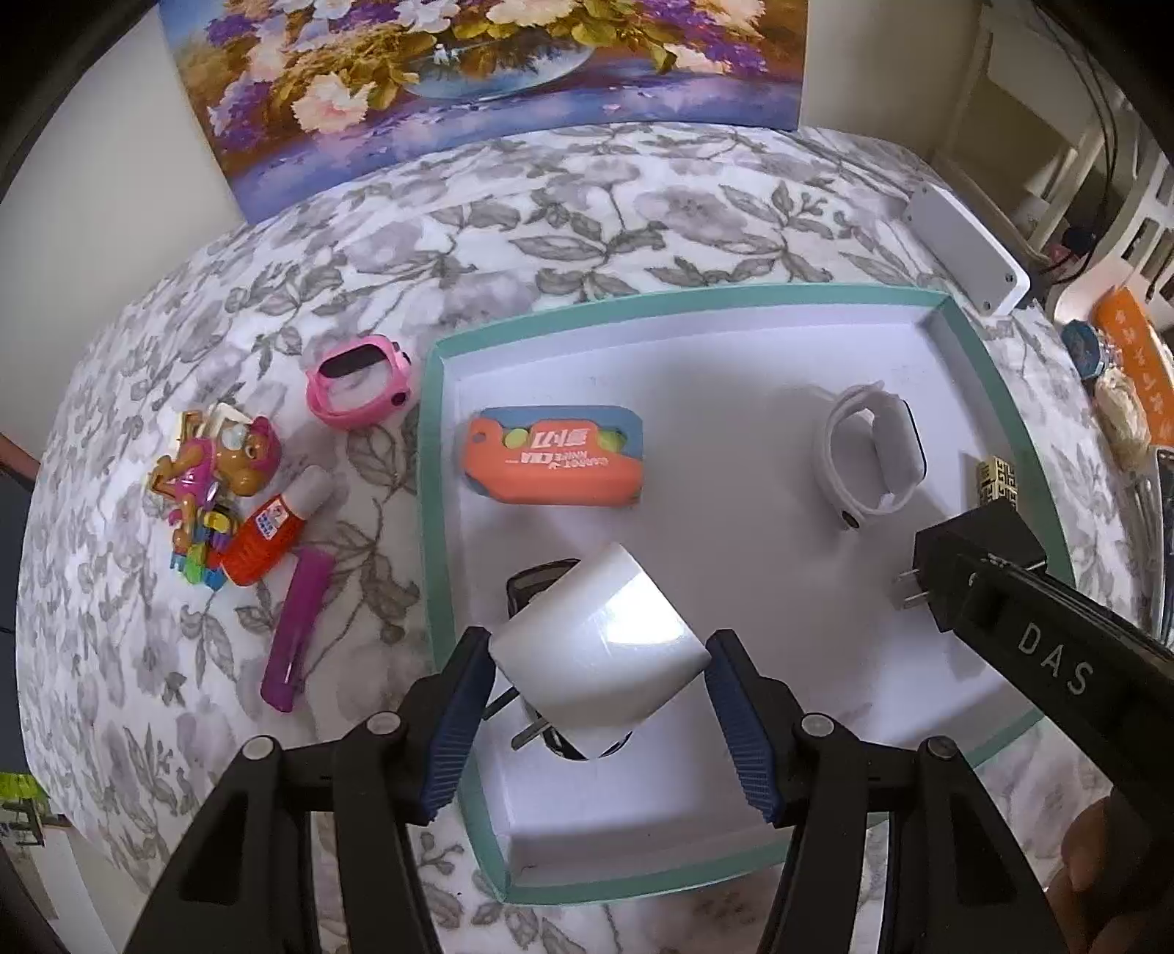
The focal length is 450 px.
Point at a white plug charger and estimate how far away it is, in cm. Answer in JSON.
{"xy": [608, 646], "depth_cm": 9.8}
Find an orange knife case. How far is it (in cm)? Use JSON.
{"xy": [555, 456], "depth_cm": 16.6}
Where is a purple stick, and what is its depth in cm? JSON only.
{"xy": [296, 630], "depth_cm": 16.7}
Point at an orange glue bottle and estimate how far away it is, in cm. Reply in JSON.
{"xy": [274, 531], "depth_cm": 17.5}
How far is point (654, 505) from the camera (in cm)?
18.1
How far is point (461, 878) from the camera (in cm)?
13.8
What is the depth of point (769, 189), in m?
0.248
